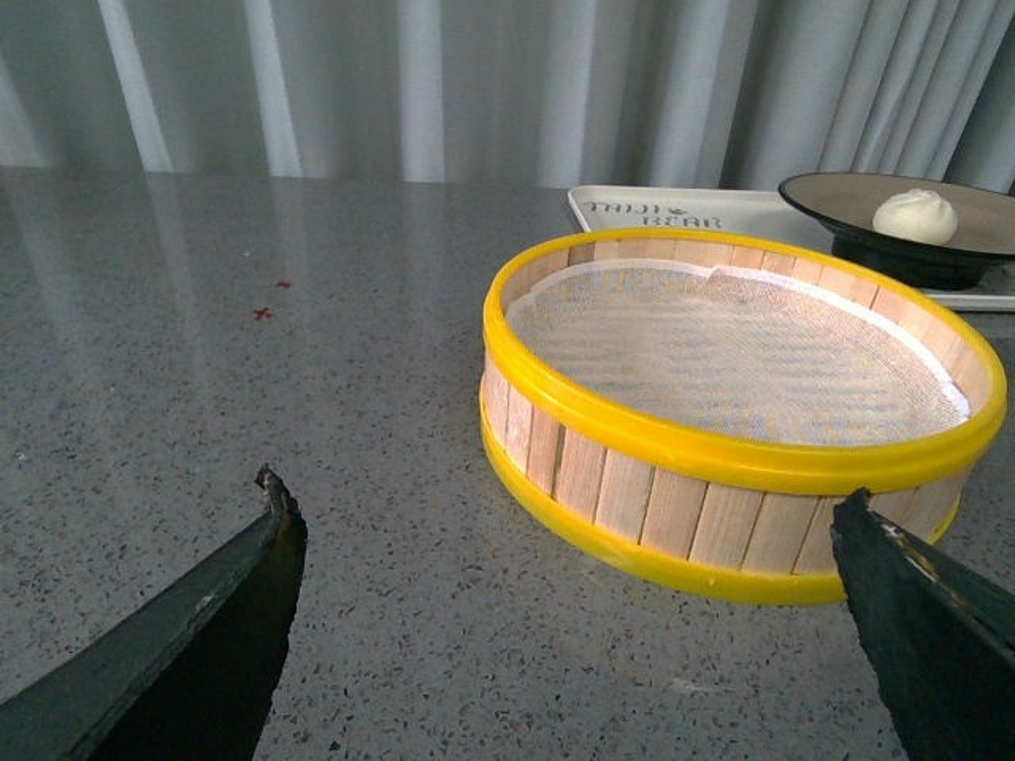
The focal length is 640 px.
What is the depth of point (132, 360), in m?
0.353
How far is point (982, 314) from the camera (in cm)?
47.6
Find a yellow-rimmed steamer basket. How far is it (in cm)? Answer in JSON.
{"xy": [703, 511], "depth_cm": 20.9}
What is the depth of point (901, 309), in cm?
31.8
